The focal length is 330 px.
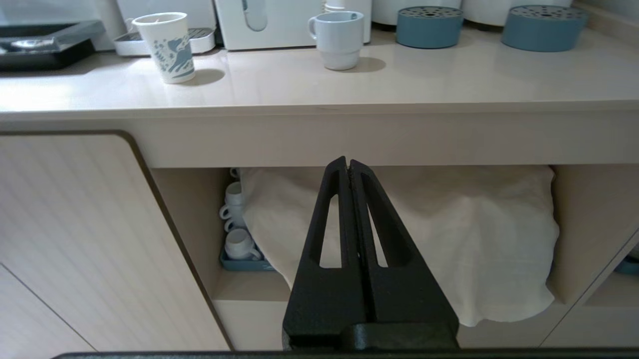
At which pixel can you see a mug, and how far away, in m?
(339, 39), 0.499 m

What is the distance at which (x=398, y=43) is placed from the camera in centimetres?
64.0

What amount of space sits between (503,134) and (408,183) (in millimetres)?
305

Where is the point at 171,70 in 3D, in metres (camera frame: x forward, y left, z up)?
(0.503, 0.232, 0.169)

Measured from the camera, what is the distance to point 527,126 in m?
0.449

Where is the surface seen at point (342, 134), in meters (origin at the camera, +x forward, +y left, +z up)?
(0.469, -0.030, 0.065)

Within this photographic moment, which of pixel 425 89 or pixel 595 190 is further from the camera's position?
pixel 595 190

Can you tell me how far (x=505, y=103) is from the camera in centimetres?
42.7

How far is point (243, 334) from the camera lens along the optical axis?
873mm

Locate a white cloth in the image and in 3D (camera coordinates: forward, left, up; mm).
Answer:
[450, 230], at (705, -277, -110)

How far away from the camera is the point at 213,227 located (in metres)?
0.790

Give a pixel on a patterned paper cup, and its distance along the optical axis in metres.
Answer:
(167, 45), 0.479 metres

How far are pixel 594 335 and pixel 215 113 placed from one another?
3.322ft

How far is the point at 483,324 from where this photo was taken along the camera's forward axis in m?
0.786

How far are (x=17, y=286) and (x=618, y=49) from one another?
1.323m

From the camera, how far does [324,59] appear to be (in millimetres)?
534

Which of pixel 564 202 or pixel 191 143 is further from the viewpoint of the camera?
pixel 564 202

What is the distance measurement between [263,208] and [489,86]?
1.693 ft

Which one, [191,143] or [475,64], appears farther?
[475,64]

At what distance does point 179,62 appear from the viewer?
501 mm
